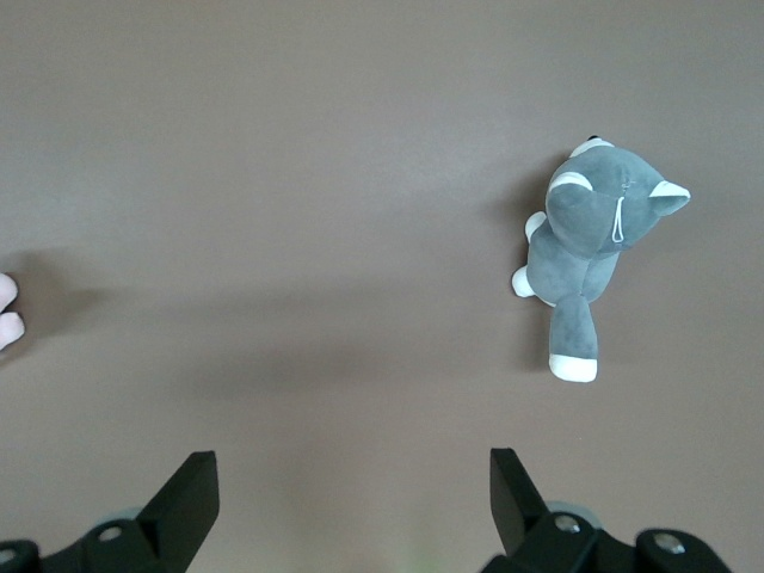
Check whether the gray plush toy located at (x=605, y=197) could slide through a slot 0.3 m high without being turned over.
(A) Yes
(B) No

A

